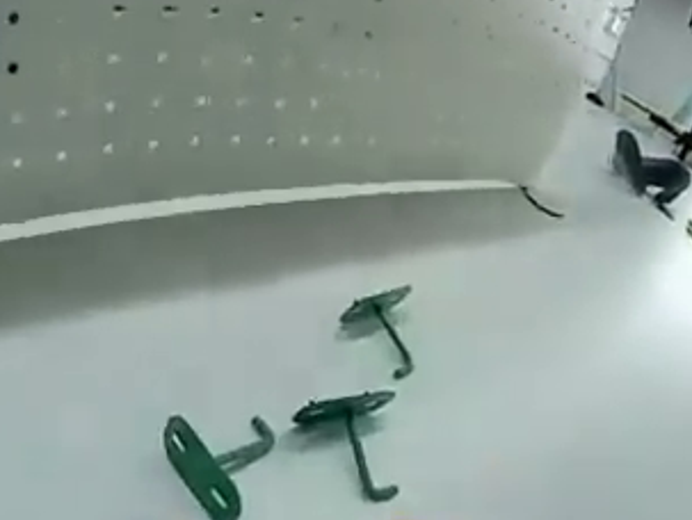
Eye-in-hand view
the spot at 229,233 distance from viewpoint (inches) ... 11.3
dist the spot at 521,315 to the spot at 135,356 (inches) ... 9.5
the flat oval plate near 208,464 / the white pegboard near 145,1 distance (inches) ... 8.3
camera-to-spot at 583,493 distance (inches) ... 8.0
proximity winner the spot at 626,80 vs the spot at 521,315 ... spot at 521,315
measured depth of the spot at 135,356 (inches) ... 7.7
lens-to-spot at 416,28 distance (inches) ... 11.9
